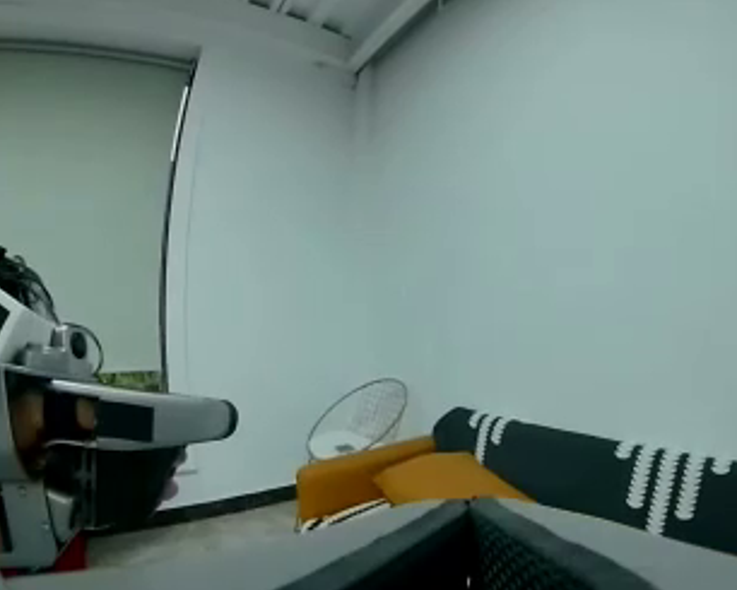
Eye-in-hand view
Estimate the distance from the camera to the spot at (x=516, y=403). Reply in plain English.
The picture puts the spot at (x=516, y=403) at a depth of 3.9 feet.

Estimate the distance from the camera to the spot at (x=340, y=242). Reply in plain English.
The picture puts the spot at (x=340, y=242) at a depth of 7.5 feet.

Estimate the distance from the camera to the spot at (x=379, y=217). Reply in plain English.
The picture puts the spot at (x=379, y=217) at a depth of 7.0 feet.

Estimate the distance from the camera to the spot at (x=304, y=256). Reply in plain English.
The picture puts the spot at (x=304, y=256) at a depth of 7.1 feet.

Estimate the distance from the camera to the spot at (x=201, y=150). Reply in plain English.
The picture puts the spot at (x=201, y=150) at a depth of 6.5 feet.

Estimate the distance from the camera to the spot at (x=415, y=473). Reply in plain English.
The picture puts the spot at (x=415, y=473) at a depth of 3.5 feet.

Need depth of the spot at (x=600, y=381) from the camera. Reply in plain English.
In this image, the depth of the spot at (x=600, y=381) is roughly 3.0 feet.

The spot at (x=600, y=381) is how far from the spot at (x=415, y=473)? Reply in plain English.
The estimated distance from the spot at (x=600, y=381) to the spot at (x=415, y=473) is 2.1 feet.

